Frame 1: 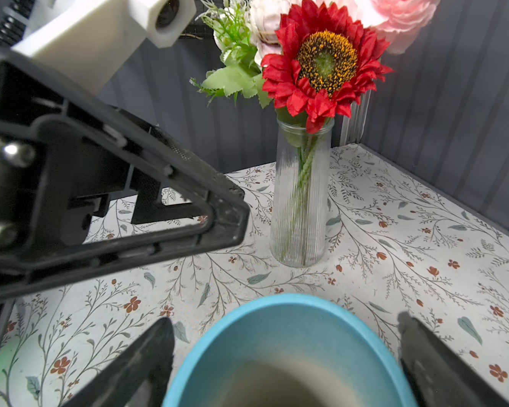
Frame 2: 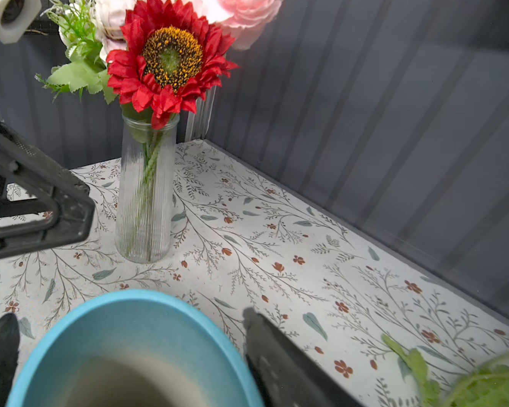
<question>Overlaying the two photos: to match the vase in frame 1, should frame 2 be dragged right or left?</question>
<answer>right</answer>
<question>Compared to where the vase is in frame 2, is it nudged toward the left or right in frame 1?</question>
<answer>right</answer>
